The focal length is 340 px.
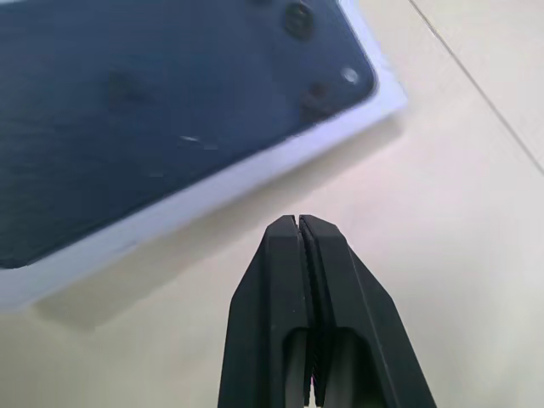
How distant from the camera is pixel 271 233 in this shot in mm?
79

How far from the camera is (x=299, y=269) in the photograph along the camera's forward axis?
69 mm

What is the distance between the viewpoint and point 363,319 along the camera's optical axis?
60mm

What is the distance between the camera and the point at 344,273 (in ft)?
0.224

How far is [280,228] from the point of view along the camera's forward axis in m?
0.082

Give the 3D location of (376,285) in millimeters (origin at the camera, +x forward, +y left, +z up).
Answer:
(69, -23, -17)

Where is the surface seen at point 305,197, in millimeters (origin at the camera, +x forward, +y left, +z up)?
(158, -18, 3)

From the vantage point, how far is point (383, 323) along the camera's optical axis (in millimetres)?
62

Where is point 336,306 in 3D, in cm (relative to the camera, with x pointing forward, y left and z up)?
(6.1, -1.3, -1.9)

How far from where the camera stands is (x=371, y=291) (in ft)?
0.222

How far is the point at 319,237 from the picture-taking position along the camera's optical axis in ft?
0.252

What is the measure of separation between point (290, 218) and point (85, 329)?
0.094m

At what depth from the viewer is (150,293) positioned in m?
0.131

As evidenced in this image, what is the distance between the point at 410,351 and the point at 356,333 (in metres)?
0.011
